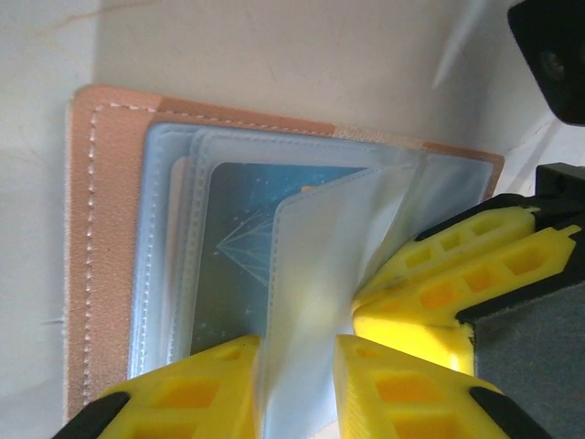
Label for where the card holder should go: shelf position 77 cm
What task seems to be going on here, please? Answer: Handling the sleeves of a card holder
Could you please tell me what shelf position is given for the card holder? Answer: The given shelf position is 77 cm.
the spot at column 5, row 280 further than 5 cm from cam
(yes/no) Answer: Yes
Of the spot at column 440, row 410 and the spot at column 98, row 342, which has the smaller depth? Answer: spot at column 440, row 410
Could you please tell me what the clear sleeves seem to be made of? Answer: They seem to be made of translucent, flexible plastic.
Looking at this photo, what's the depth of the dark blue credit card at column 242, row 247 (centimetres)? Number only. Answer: 8.5
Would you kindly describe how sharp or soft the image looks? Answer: The image looks somewhat soft and slightly blurry overall.
